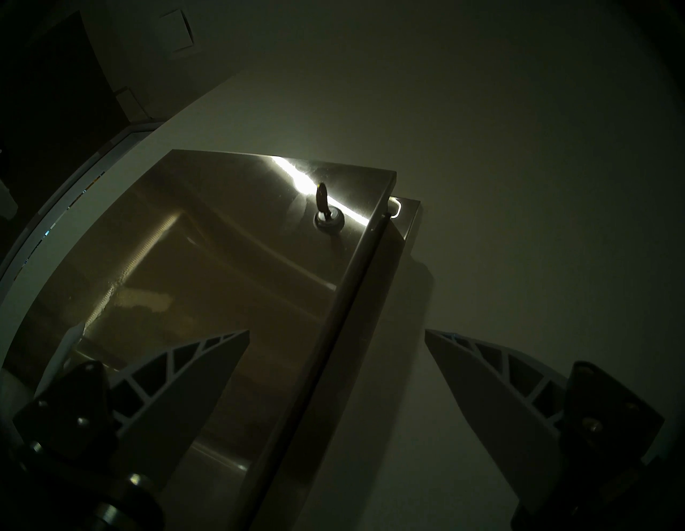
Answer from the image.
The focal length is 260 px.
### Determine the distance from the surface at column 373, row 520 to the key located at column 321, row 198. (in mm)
About 209 mm.

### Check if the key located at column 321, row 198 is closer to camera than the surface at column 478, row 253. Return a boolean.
True

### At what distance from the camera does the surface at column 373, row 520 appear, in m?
The depth is 0.130 m.

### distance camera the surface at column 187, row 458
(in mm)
Maybe 115 mm.

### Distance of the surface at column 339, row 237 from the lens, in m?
Somewhere near 0.187 m.

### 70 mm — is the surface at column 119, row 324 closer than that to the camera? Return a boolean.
False

